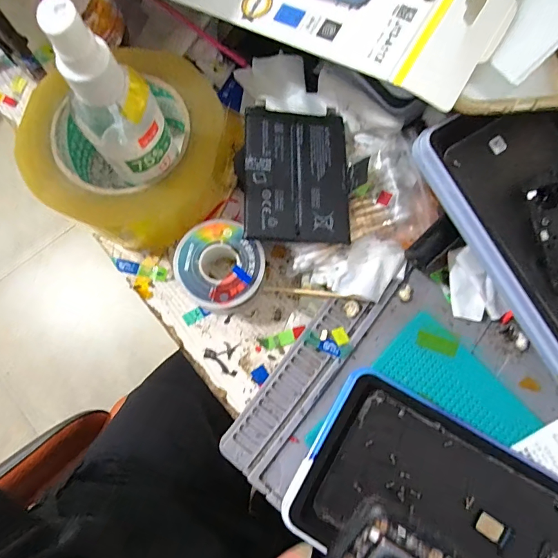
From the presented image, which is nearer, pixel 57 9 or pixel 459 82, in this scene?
pixel 57 9

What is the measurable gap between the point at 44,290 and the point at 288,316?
97.2cm

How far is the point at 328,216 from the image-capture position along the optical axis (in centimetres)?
23.9

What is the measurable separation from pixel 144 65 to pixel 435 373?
26.7 cm

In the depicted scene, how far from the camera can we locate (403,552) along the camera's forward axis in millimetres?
121

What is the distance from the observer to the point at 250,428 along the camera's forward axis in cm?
24.1

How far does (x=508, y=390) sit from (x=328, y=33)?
23.4cm

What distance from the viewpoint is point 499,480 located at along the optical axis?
218 mm

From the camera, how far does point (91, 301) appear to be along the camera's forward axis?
3.337 ft

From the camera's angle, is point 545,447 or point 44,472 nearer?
point 545,447

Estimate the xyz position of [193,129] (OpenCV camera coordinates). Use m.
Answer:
(-0.052, -0.091, 0.238)

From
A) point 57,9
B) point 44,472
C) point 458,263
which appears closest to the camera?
point 57,9

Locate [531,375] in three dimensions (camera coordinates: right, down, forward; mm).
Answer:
(159, 61, 246)

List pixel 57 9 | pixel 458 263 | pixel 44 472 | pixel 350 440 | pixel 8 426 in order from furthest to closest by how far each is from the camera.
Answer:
pixel 8 426, pixel 44 472, pixel 458 263, pixel 350 440, pixel 57 9

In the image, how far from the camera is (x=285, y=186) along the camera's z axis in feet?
0.783

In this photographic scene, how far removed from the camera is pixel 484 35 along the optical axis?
0.675ft

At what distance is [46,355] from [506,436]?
1040mm

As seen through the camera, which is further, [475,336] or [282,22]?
[475,336]

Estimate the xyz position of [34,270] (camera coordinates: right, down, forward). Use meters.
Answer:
(-0.641, -0.021, 1.027)

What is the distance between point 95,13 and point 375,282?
24.2 cm

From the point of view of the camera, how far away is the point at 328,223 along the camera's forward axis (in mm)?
238

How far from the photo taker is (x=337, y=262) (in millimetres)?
249
